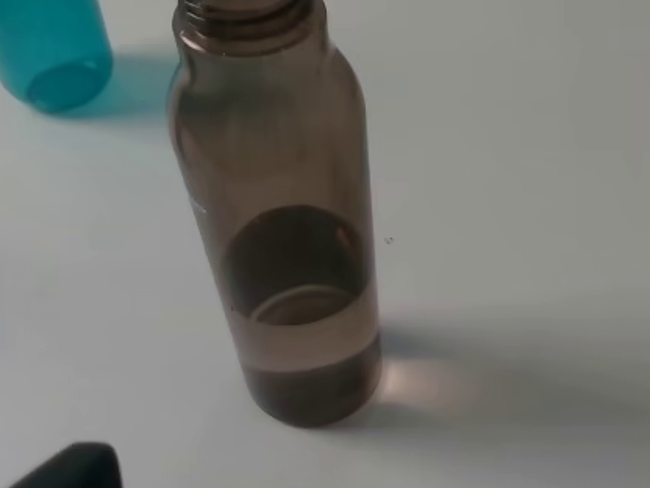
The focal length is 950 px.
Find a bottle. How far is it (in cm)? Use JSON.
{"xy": [266, 108], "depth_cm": 29.8}
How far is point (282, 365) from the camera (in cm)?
39.1
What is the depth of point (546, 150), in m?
0.56
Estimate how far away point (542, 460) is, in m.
0.42
